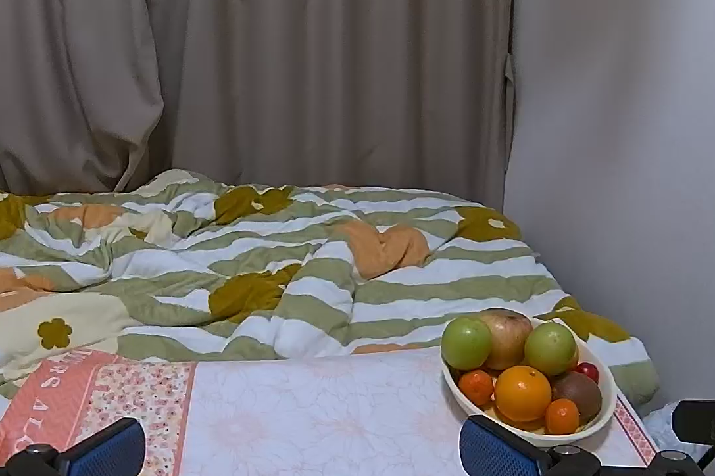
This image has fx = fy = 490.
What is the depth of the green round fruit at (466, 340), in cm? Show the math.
Physical span ≈ 5.1 cm
Edges: (457, 369), (474, 319)
Span in pixels = √((474 − 457)² + (369 − 319)²) = 53 px
Distance from the camera = focal length × physical span / span in pixels = 490 × 5.1 / 53 = 47.2 cm
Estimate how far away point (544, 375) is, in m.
0.453
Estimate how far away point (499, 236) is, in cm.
121.1
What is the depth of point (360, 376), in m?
0.519
